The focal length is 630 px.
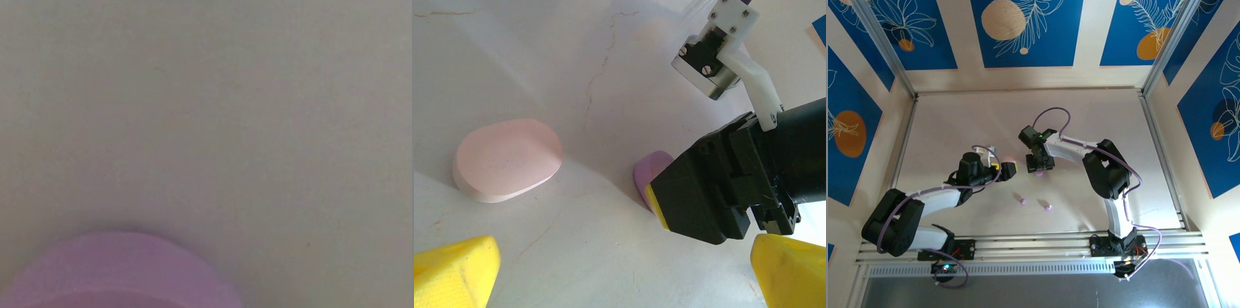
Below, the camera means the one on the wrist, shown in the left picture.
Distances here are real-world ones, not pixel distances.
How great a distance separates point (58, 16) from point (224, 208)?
1.39 inches

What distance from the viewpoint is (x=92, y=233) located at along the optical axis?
8.9 centimetres

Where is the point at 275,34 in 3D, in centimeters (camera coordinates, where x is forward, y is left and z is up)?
(8.6, -0.9, 1.5)

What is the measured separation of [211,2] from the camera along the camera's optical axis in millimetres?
84

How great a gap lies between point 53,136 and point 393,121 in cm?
4.7

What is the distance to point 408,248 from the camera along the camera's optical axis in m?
0.10

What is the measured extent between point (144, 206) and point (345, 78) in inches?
1.27

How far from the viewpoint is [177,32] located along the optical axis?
85 millimetres

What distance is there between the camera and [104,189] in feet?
0.29

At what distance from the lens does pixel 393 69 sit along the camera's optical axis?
88 mm

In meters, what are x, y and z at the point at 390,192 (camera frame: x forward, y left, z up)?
(0.093, -0.026, -0.006)

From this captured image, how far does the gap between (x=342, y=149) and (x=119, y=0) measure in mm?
36

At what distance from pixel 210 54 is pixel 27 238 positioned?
37 mm

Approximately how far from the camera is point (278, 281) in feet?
0.31

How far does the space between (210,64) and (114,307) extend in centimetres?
3.5

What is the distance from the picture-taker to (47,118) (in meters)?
0.09

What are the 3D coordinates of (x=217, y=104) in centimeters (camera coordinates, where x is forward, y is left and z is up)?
(8.8, -0.1, 0.7)

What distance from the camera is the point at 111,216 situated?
0.297 ft
